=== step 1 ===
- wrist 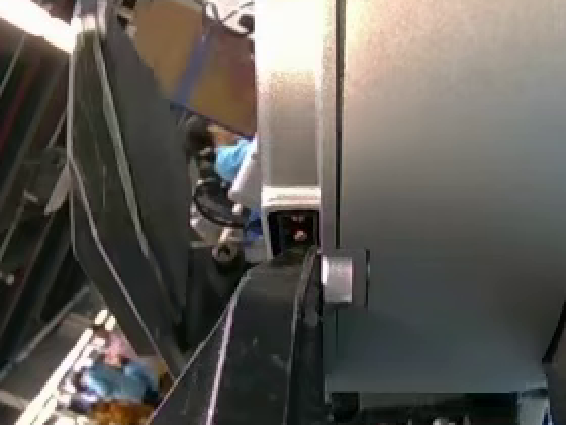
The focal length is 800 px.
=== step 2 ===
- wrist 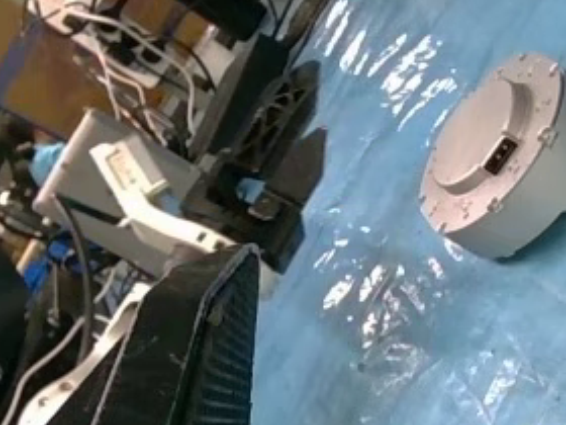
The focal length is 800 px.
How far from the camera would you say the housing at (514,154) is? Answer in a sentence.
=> It's about 12.0 in away.
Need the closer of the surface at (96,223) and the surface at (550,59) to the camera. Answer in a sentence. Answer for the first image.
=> It's the surface at (550,59).
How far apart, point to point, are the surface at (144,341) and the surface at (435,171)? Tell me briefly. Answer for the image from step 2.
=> 11.2 in or so.
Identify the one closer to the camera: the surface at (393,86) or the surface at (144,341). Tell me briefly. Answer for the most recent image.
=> Going with the surface at (144,341).
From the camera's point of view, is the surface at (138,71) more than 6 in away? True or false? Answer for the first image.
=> false
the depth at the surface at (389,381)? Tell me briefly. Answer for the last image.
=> 14.8 in.
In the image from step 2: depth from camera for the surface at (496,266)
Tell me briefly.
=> About 13.5 in.
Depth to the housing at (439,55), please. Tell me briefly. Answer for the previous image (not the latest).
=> Somewhere near 3.0 in.
